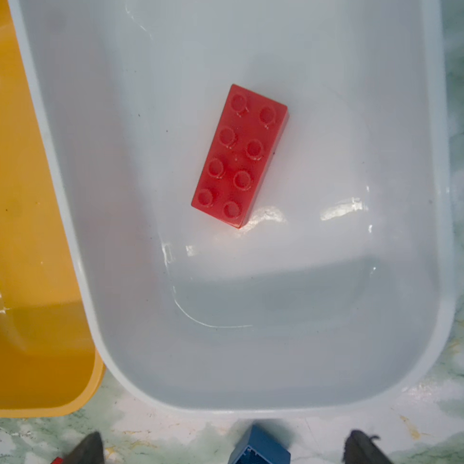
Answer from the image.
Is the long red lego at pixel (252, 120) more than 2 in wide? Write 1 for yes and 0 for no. 0
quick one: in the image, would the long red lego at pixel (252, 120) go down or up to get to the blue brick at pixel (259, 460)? down
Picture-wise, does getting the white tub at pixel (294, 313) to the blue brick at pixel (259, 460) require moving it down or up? down
